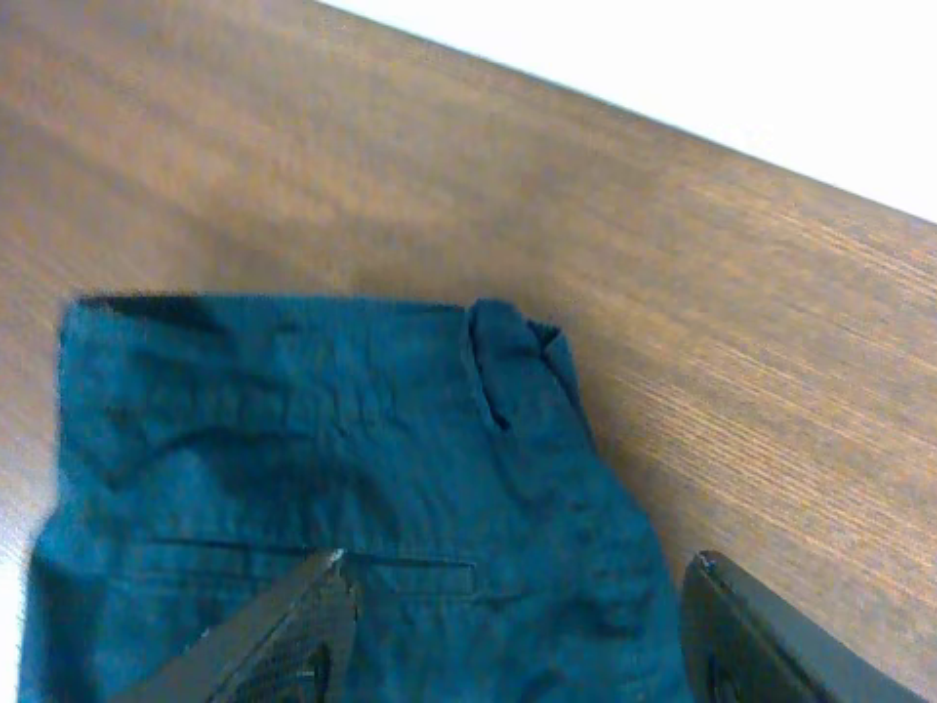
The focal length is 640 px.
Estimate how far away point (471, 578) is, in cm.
24.1
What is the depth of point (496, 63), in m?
0.346
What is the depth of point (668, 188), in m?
0.305
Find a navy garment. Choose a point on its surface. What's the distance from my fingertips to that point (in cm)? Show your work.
Where the fingertips would meet: pixel (514, 582), depth ≈ 9.5 cm
Navy garment: pixel (293, 426), depth ≈ 26.8 cm
Ahead = object depth − fingertip depth = 26.8 − 9.5 = 17.3 cm
Right of the fingertips ≈ -9.4 cm
Down from the fingertips ≈ -0.2 cm
Total distance = √(ahead² + right² + down²) = √(17.3² + (-9.4)² + (-0.2)²) = 19.7 cm
